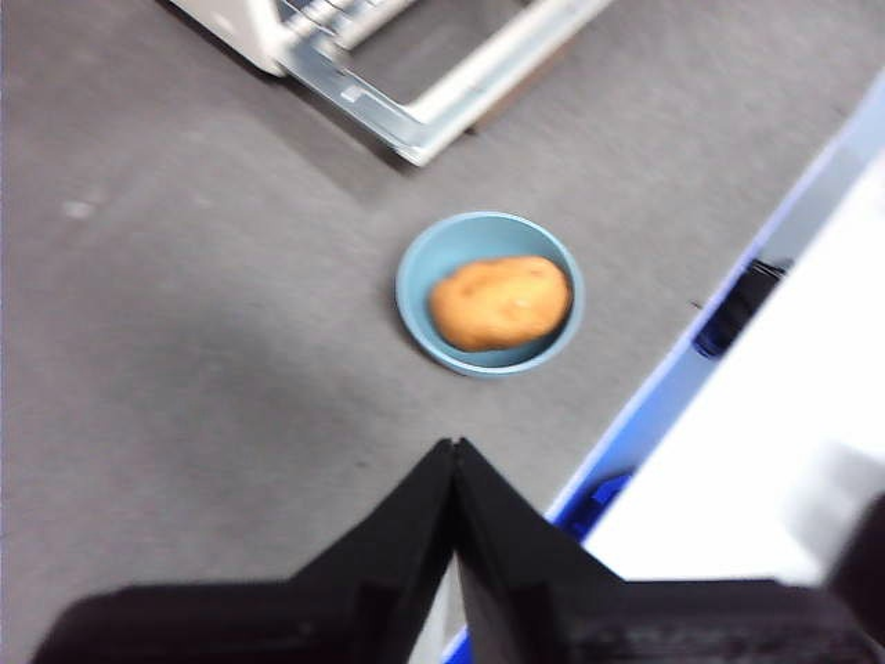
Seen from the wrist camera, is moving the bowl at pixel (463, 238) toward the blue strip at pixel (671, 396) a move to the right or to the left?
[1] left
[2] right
2
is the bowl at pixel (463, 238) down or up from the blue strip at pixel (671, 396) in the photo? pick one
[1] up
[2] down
1
